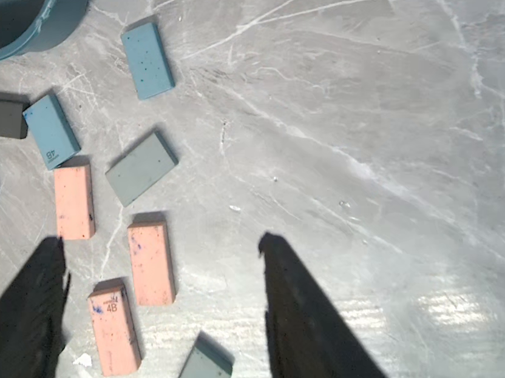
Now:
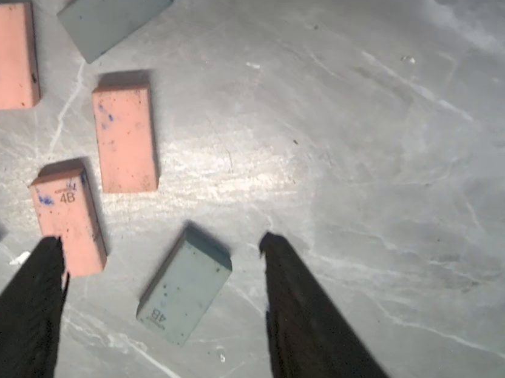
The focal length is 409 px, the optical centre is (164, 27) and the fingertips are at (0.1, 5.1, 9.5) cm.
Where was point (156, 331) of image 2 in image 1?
out of view
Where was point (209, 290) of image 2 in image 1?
out of view
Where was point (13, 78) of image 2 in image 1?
[78, 217]
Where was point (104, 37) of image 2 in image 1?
[135, 188]
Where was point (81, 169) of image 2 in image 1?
[121, 286]
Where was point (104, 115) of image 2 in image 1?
[134, 244]
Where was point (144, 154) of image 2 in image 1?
[162, 275]
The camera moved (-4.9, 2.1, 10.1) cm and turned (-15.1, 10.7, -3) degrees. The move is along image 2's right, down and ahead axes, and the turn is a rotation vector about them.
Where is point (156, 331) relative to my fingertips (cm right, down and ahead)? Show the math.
Same point in image 1: out of view, so can't triangulate
Depth: about 19.0 cm
Right of the camera: about -0.3 cm
Down from the camera: about 13.2 cm
From the fingertips = (right, down, depth) - fingertips = (-0.3, 13.2, 19.0) - (0.1, 5.1, 9.5) = (-0.4, 8.1, 9.5) cm
Between the fingers? no
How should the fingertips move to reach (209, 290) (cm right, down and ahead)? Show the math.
Same point in image 1: out of view, so can't triangulate
Depth: about 18.6 cm
Right of the camera: about 2.1 cm
Down from the camera: about 11.2 cm
From the fingertips = (right, down, depth) - fingertips = (2.1, 11.2, 18.6) - (0.1, 5.1, 9.5) = (2.0, 6.1, 9.1) cm
Between the fingers? no
